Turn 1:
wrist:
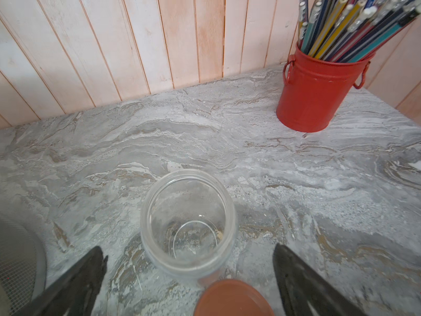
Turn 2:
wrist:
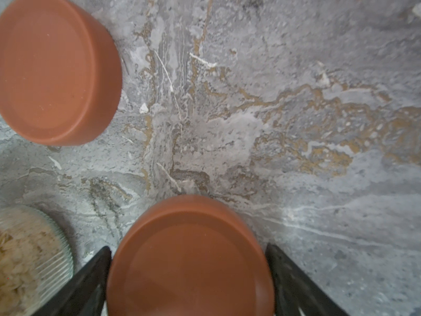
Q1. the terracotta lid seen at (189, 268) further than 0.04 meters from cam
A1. Yes

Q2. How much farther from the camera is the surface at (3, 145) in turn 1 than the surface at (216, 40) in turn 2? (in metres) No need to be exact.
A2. 0.23 meters

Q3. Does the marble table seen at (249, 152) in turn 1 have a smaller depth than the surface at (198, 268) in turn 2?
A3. No

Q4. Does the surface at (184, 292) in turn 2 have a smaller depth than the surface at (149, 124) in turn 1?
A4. Yes

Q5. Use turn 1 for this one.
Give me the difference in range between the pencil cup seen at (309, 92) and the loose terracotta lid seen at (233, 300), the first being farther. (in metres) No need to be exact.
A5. 0.10 meters

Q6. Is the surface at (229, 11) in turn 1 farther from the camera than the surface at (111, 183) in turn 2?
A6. Yes

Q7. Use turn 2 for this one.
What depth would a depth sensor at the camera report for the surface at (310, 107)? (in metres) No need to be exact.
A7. 0.10 meters

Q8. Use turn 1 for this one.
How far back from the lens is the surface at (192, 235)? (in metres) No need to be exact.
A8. 0.23 meters

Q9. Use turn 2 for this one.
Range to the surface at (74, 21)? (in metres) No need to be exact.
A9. 0.09 meters

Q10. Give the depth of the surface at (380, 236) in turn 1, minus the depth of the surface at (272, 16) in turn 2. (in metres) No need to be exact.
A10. 0.14 meters

